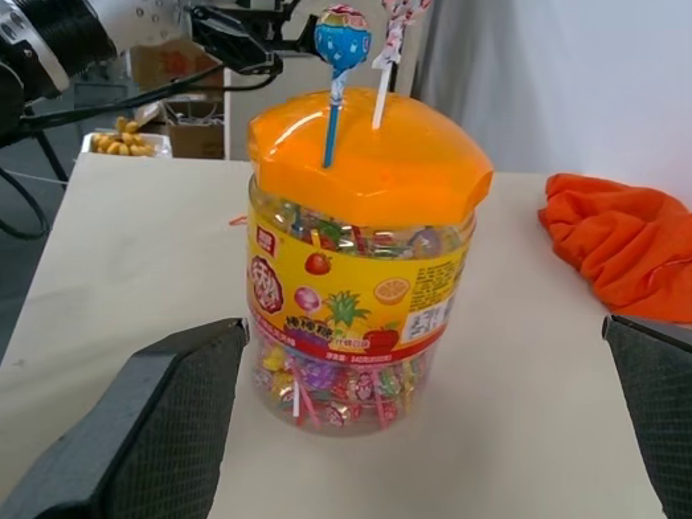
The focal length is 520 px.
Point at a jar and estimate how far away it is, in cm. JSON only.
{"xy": [357, 241], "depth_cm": 28.8}
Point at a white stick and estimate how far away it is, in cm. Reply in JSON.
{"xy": [388, 69], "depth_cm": 26.2}
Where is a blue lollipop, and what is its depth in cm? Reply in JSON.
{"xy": [343, 39], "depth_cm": 23.0}
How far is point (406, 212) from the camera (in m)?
0.280
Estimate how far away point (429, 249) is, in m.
0.301
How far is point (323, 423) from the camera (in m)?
0.374
